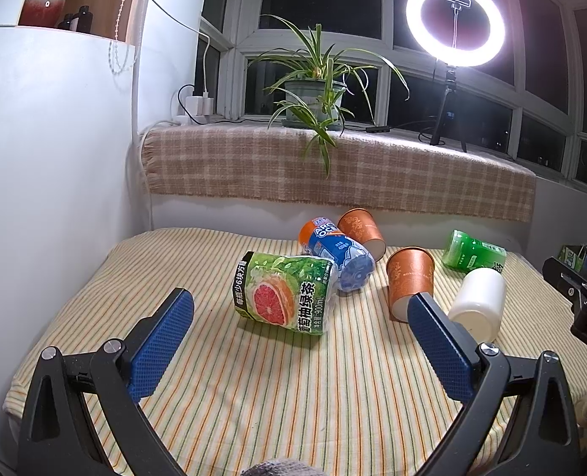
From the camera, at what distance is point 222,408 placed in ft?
0.611

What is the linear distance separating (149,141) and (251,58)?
0.840m

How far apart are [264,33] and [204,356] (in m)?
1.239

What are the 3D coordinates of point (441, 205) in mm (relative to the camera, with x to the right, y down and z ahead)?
(308, -63, 475)

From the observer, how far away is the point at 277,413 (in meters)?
0.188

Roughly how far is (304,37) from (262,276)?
509mm

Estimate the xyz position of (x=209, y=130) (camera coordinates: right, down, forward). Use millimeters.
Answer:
(-160, -199, 442)

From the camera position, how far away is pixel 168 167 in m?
0.468

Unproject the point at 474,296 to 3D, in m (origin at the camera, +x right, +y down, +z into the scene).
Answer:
(0.202, 0.070, 0.237)

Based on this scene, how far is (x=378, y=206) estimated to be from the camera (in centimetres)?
48.5

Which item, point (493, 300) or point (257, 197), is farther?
point (257, 197)

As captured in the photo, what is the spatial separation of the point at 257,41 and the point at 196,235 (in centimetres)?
99.4

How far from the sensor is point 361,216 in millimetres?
434

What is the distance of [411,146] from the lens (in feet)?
1.418

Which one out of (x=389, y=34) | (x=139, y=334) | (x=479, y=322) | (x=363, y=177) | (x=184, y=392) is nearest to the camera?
(x=139, y=334)

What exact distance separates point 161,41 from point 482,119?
59.43 inches

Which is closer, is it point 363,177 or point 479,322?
point 479,322

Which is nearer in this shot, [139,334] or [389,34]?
[139,334]

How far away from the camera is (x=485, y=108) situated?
3.317 ft

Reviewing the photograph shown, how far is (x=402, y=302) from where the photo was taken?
0.280 m

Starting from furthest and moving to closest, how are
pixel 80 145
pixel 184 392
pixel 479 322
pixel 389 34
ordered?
1. pixel 389 34
2. pixel 80 145
3. pixel 479 322
4. pixel 184 392

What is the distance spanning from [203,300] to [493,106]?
64.00 inches

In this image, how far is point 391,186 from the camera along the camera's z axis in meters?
0.464
